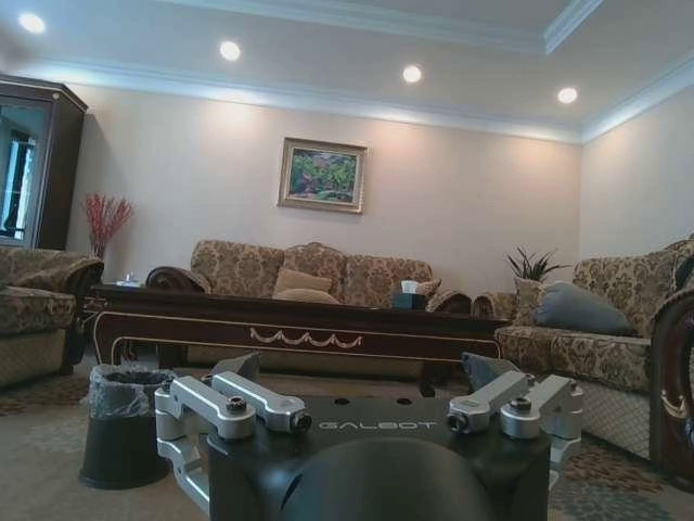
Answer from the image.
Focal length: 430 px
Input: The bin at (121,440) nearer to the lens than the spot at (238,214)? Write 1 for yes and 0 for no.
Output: 1
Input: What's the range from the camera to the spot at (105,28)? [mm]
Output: 3360 mm.
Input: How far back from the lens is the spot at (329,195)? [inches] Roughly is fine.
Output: 157 in.
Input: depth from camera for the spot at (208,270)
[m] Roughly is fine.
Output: 3.49 m.
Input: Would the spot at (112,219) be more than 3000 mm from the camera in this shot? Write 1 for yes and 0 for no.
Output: 1
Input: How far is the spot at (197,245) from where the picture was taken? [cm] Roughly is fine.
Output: 356 cm.
